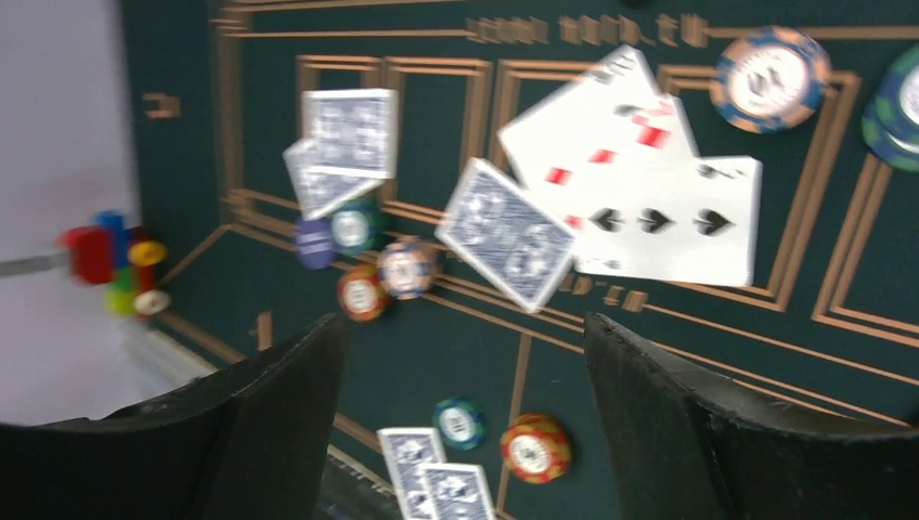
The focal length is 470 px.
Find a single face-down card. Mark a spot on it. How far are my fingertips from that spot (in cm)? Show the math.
Where the fingertips would meet: at (462, 349), depth ≈ 14.8 cm
Single face-down card: at (507, 232), depth ≈ 29.9 cm
Ahead = object depth - fingertip depth = 29.9 - 14.8 = 15.1 cm
Right of the fingertips ≈ 2.7 cm
Down from the fingertips ≈ -4.8 cm
Straight-line distance = √(ahead² + right² + down²) = √(15.1² + 2.7² + (-4.8)²) = 16.1 cm
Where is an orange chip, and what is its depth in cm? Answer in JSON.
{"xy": [533, 446], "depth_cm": 29.8}
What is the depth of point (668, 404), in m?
0.089
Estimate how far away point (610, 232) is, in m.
0.263
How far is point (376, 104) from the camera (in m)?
0.338
